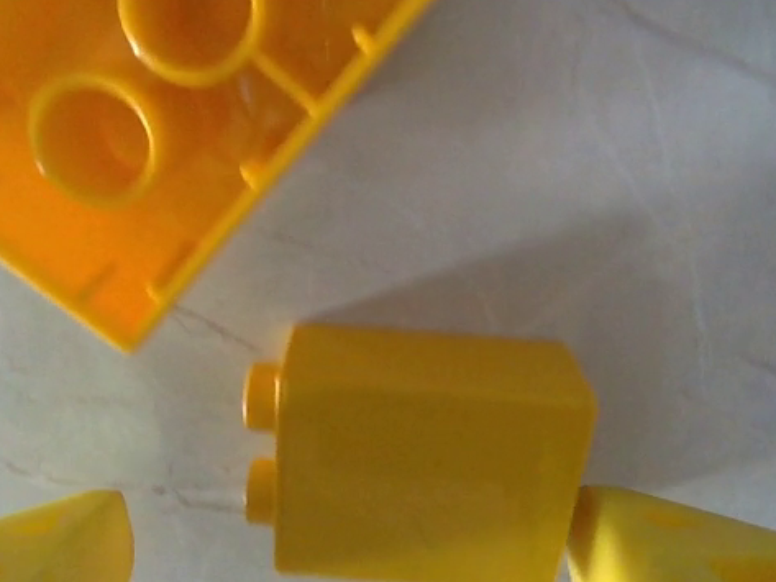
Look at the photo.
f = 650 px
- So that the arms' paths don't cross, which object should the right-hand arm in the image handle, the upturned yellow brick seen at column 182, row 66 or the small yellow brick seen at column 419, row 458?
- the small yellow brick
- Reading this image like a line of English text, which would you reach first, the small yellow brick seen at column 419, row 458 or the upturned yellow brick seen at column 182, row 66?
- the upturned yellow brick
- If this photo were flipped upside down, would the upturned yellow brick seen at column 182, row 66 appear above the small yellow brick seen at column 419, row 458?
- no
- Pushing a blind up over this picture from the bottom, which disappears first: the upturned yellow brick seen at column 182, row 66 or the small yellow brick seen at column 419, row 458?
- the small yellow brick
